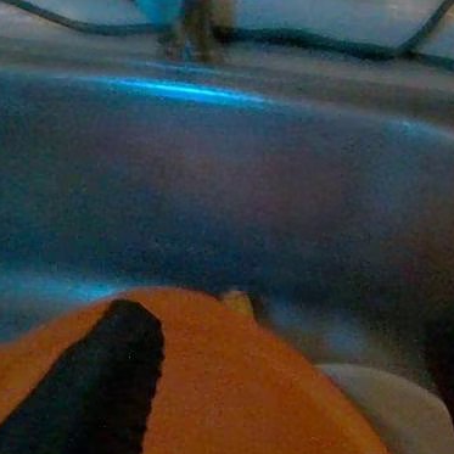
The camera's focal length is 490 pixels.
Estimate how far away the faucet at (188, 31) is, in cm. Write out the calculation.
Real span ~ 3.0 cm
Edge pixels: (167, 31), (212, 31)
Apparent span = 212 - 167 = 45 px
Depth = focal length * real span / apparent span = 490 * 3.0 / 45 = 32.7 cm
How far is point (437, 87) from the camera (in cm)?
32.8
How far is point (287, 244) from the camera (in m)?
0.327
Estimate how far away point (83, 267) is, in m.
0.357
